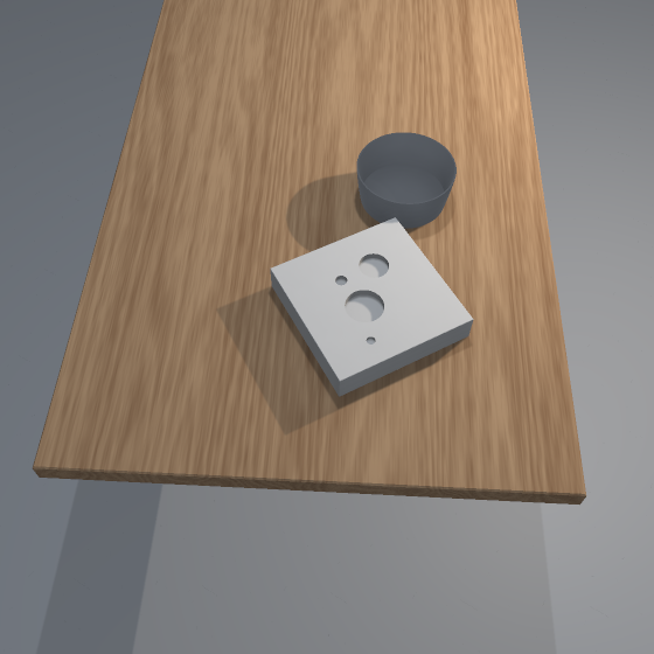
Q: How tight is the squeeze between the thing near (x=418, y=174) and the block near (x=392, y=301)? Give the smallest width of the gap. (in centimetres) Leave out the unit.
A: 1
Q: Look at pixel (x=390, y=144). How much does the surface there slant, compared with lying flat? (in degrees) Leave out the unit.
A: 83
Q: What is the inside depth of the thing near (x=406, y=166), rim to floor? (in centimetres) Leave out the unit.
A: 5
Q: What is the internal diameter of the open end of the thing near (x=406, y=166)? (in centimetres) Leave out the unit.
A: 13
